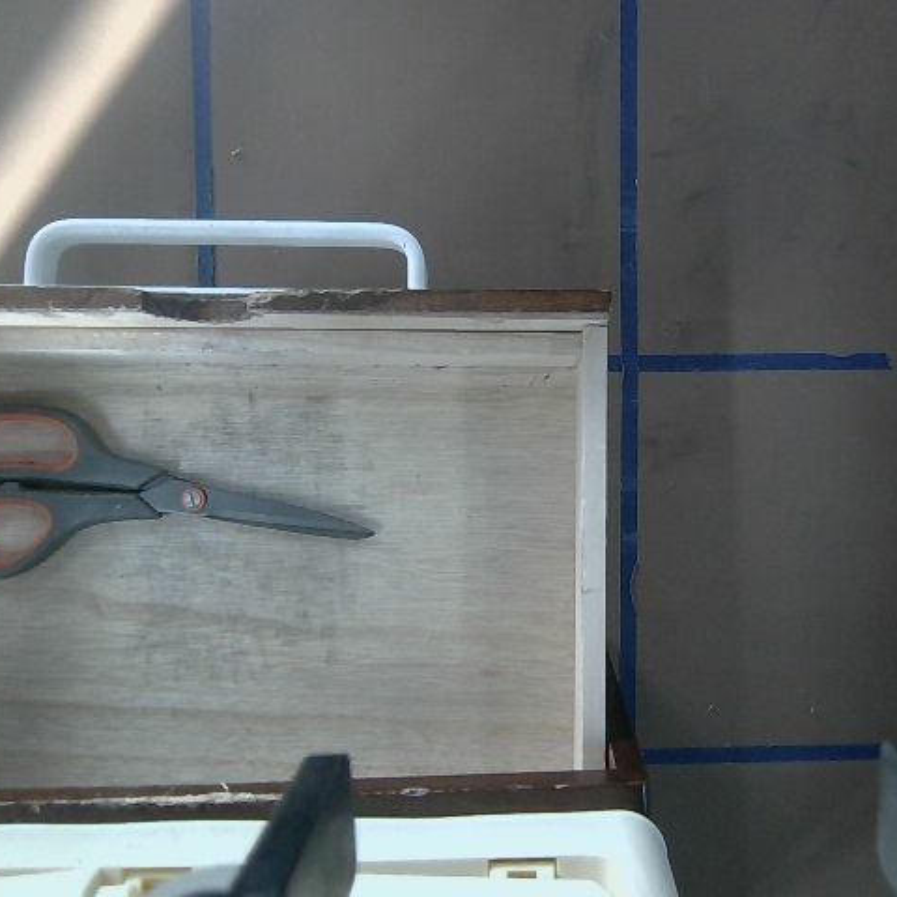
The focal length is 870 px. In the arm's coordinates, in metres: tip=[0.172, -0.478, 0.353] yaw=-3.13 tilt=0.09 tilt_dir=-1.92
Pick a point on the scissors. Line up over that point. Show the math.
Scissors: pixel (66, 486)
Going straight down, the gripper lands at: (562, 567)
Error right in the picture: about -0.220 m
Error up in the picture: about 0.042 m
Picture right, in the arm's axes = (cos(yaw), sin(yaw)) = (cos(-3.13), sin(-3.13)) = (-1.000, -0.012)
Picture up, in the arm's axes = (-sin(yaw), cos(yaw)) = (0.012, -1.000)
Move = error right * picture right + error up * picture up = -0.220 * (-1.000, -0.012) + 0.042 * (0.012, -1.000) = (0.221, -0.039) m
New position = tip + move = (0.172, -0.478) + (0.221, -0.039) = (0.393, -0.517) m
Distance to move = sqrt(0.221^2 + (-0.039)^2) = 0.224 m
Lined up to begin with (within 0.02 m)? 0.224 >= 0.02, so no
